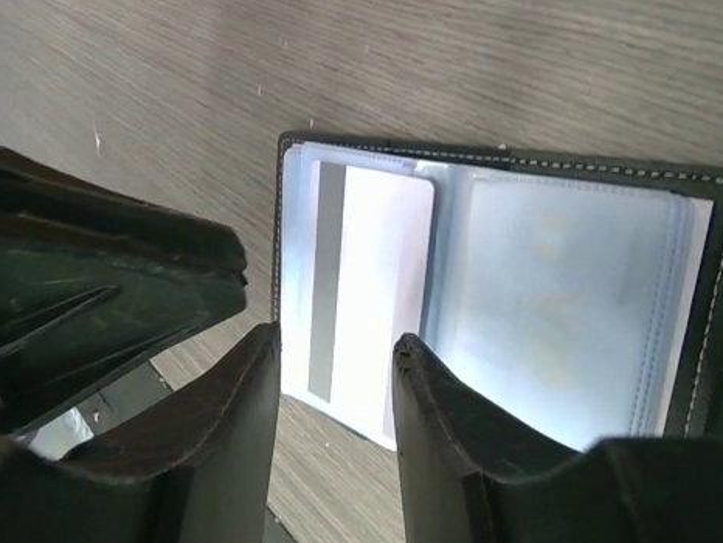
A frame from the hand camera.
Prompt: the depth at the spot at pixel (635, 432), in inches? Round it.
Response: About 6 in from the camera.

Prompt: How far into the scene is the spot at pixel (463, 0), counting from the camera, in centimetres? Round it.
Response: That's 17 cm.

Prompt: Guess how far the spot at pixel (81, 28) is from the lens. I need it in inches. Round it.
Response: Depth: 14 in.

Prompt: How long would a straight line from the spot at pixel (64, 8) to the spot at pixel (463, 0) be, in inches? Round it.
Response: ~12 in

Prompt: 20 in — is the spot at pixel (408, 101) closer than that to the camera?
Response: Yes

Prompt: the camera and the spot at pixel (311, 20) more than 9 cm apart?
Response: Yes

